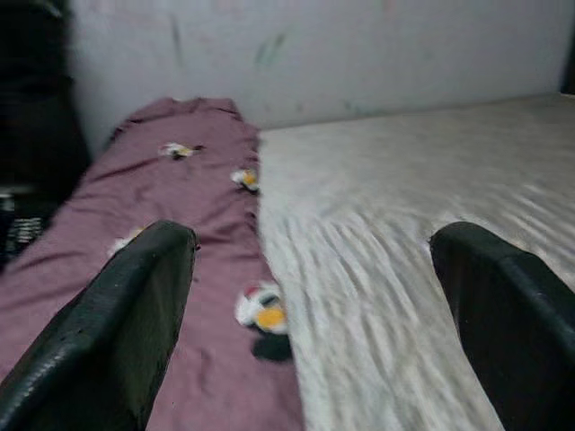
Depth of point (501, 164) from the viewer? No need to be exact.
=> 35 inches
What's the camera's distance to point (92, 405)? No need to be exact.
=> 2 inches
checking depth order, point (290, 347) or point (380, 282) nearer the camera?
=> point (290, 347)
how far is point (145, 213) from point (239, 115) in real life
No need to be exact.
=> 25 inches
